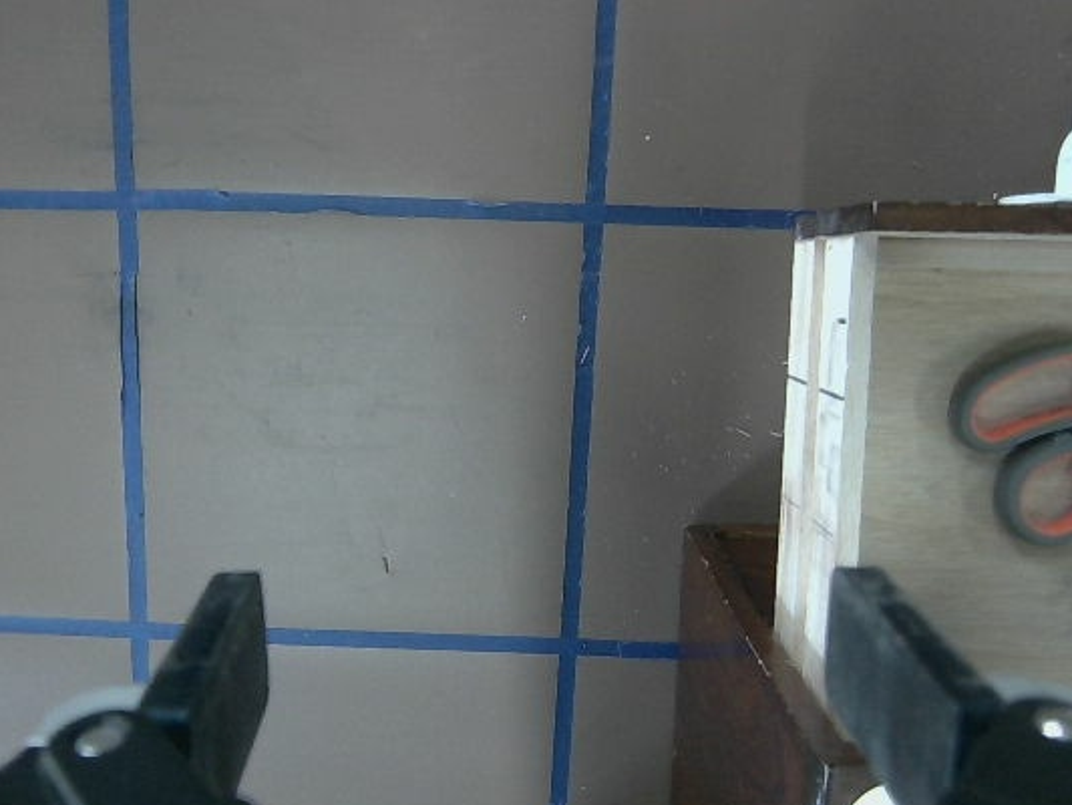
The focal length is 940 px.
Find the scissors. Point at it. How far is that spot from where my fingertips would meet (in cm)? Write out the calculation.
Where the fingertips would meet: pixel (546, 578), depth: about 15.9 cm
Scissors: pixel (1032, 407), depth: about 37.1 cm
Forward = object depth - fingertip depth = 37.1 - 15.9 = 21.2 cm
Right of the fingertips: about 20.7 cm
Down from the fingertips: about -1.6 cm
Distance = sqrt(forward^2 + right^2 + down^2) = sqrt(21.2^2 + 20.7^2 + (-1.6)^2) = 29.7 cm
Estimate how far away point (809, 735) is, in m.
0.316
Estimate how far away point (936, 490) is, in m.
0.374
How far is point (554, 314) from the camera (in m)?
0.486
